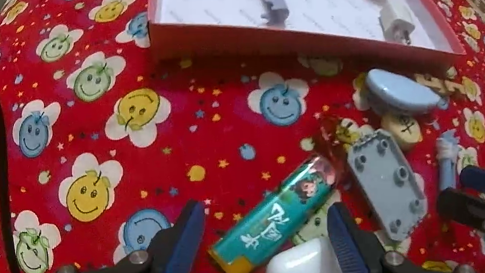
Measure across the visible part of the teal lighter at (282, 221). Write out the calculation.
True span: about 2.3 cm
Edges: (263, 200), (293, 234)
Apparent span = sqrt((293 - 263)^2 + (234 - 200)^2) = 45 px
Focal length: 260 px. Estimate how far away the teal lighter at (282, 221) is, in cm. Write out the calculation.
Distance from the camera = focal length * true span / apparent span = 260 * 2.3 / 45 = 13.3 cm
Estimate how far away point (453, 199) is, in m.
0.126
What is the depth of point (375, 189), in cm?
14.7
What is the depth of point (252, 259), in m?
0.117
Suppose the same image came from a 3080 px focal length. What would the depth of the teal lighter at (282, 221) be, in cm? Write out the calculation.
Distance from the camera = focal length * true span / apparent span = 3080 * 2.3 / 45 = 157.4 cm
